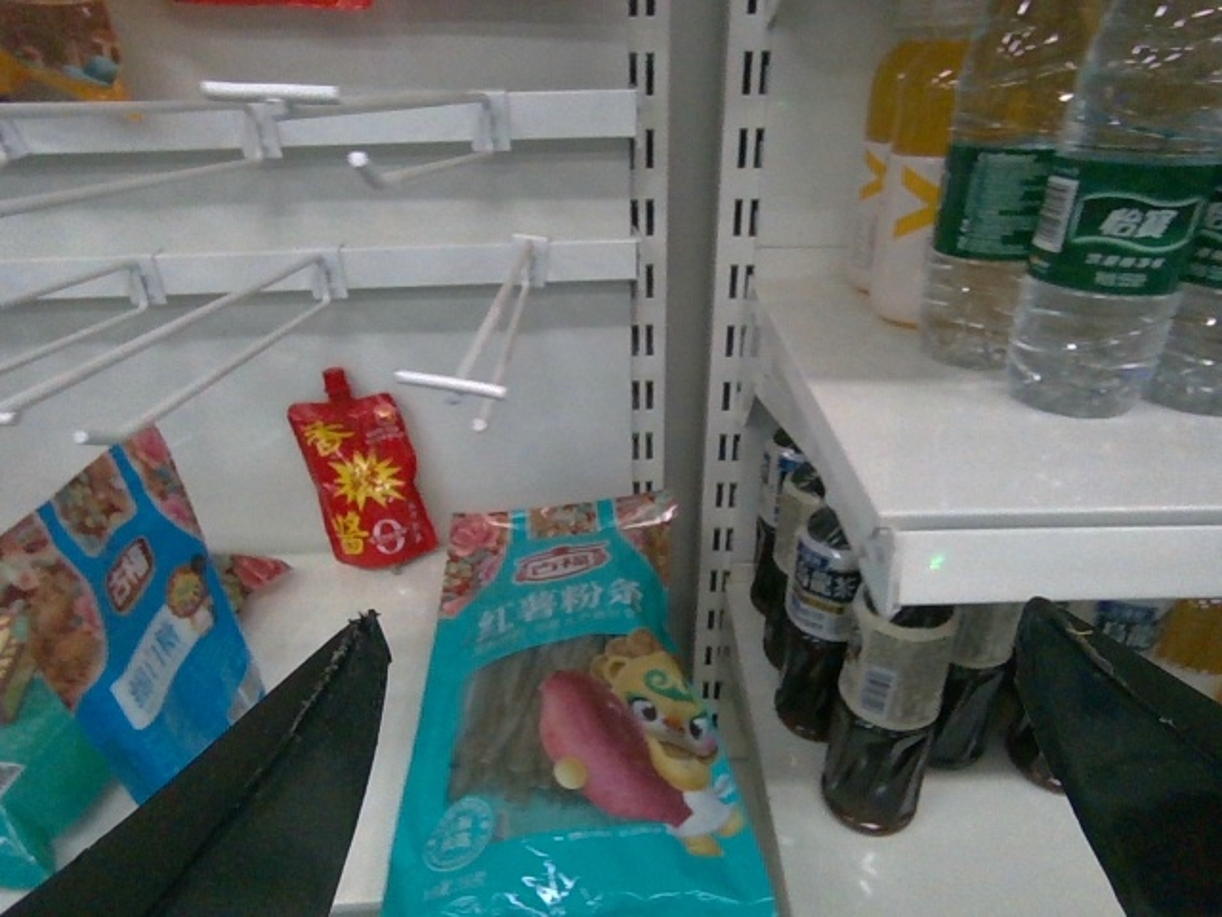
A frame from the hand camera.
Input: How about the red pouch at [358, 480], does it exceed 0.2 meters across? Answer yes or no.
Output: no
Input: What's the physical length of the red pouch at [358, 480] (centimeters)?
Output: roughly 17.6 centimeters
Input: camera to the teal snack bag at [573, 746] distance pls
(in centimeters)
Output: roughly 44.1 centimeters
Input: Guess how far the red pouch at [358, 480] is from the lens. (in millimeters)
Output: roughly 643 millimeters
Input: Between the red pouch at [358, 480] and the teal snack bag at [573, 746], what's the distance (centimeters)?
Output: roughly 32.0 centimeters
